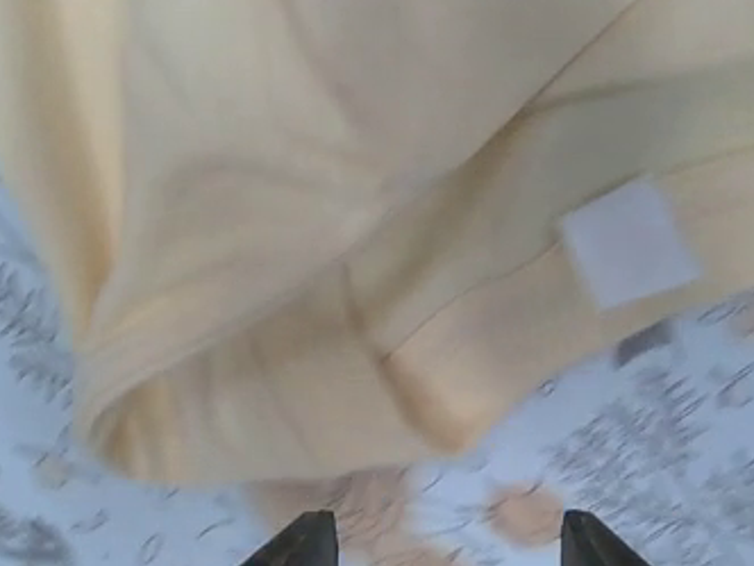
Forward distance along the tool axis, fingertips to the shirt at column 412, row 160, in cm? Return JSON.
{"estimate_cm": 7.6}

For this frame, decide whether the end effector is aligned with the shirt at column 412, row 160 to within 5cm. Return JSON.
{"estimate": true}

